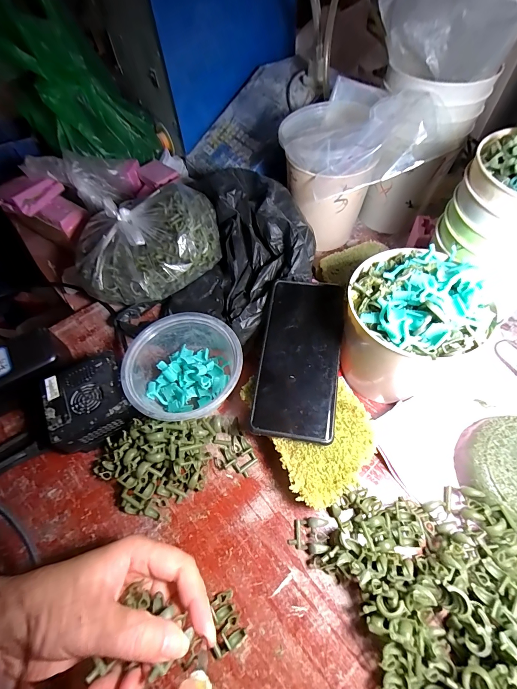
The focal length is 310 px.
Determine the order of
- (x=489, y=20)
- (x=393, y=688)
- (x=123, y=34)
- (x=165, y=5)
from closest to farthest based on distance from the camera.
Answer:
(x=393, y=688), (x=489, y=20), (x=165, y=5), (x=123, y=34)

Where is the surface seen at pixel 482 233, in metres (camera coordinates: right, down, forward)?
(0.184, -0.091, 0.251)

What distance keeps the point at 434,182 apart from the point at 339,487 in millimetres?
389

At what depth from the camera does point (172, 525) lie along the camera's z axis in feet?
0.919

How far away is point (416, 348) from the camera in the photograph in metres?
0.228

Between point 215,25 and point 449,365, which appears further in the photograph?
point 215,25

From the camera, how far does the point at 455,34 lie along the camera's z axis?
0.278 m

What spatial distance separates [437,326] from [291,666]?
0.273 meters

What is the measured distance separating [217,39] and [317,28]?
7.18 inches

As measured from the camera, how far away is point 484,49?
0.277 m

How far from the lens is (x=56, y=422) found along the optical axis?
0.285 m

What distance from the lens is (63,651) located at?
169 millimetres

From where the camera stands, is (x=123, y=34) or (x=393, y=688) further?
(x=123, y=34)

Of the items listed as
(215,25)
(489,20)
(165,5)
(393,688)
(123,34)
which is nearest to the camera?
(393,688)

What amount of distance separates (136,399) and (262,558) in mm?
178

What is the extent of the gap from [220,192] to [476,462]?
391mm

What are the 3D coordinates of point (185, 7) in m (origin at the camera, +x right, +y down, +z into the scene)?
(-0.095, -0.440, 0.400)

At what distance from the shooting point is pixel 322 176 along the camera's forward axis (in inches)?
13.74

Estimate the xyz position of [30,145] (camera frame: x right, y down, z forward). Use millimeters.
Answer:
(-434, -380, 582)

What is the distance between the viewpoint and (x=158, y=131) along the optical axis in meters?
0.595

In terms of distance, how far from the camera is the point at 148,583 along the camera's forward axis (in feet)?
0.735

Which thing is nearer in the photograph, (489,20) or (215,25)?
(489,20)

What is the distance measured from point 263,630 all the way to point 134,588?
107 millimetres
